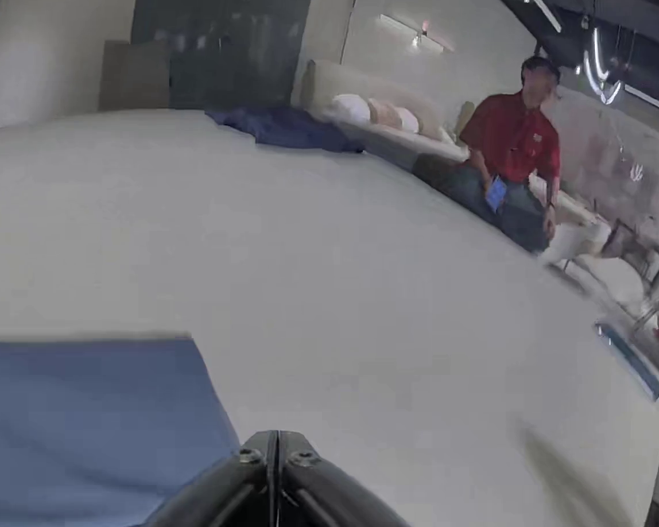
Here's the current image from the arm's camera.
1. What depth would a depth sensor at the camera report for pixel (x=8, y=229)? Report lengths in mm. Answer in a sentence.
Its depth is about 214mm.
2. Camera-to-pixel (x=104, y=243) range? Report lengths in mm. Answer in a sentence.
Pixel (x=104, y=243) sits about 235mm away.
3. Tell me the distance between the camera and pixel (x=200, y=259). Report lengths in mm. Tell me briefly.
250mm.
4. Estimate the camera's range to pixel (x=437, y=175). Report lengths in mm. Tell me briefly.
Looks like 1707mm.
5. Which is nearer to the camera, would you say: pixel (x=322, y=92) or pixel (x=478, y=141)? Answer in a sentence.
Pixel (x=478, y=141) is nearer the lens.
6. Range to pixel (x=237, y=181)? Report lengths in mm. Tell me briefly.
Approximately 436mm.
